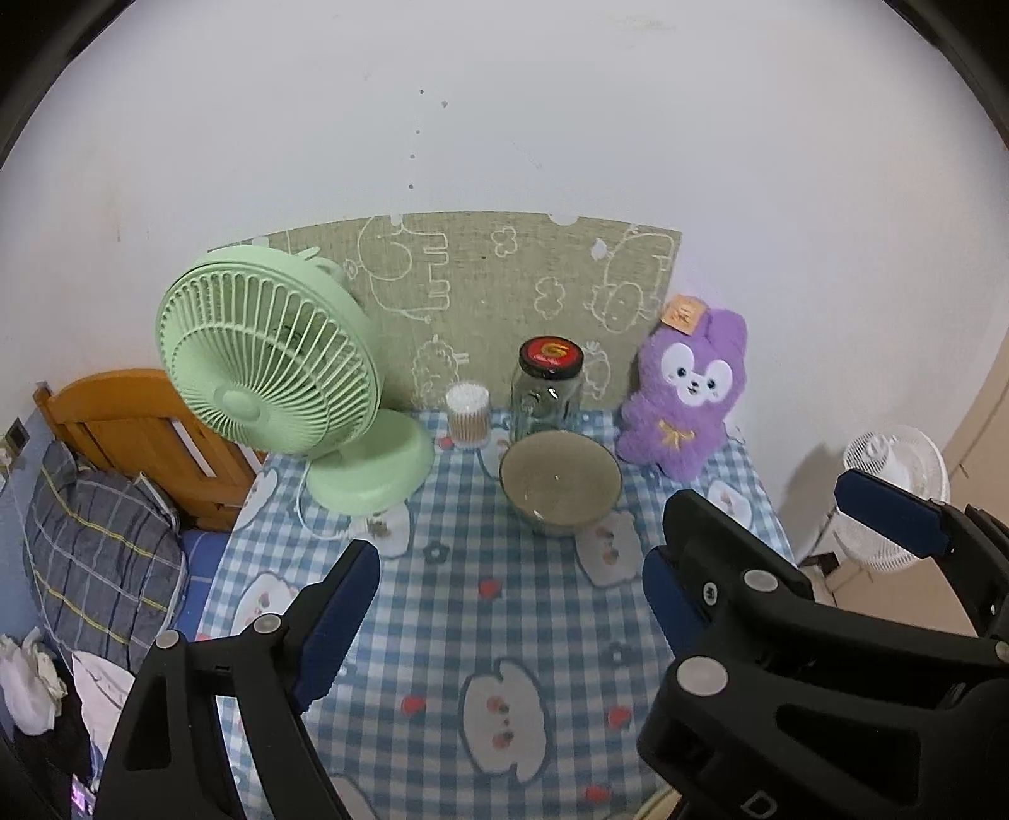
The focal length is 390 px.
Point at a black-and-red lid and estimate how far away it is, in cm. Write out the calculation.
Location: (544, 357)
Edge pixels: (519, 358), (583, 358)
Size in the image = 583 - 519 = 64 px
True size ~ 7.0 cm
Distance from the camera = focal length * true size / size in the image = 390 * 7.0 / 64 = 42.7 cm
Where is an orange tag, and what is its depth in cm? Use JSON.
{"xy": [685, 311], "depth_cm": 40.4}
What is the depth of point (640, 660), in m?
0.313
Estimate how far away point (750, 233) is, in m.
0.350
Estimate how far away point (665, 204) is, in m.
0.342
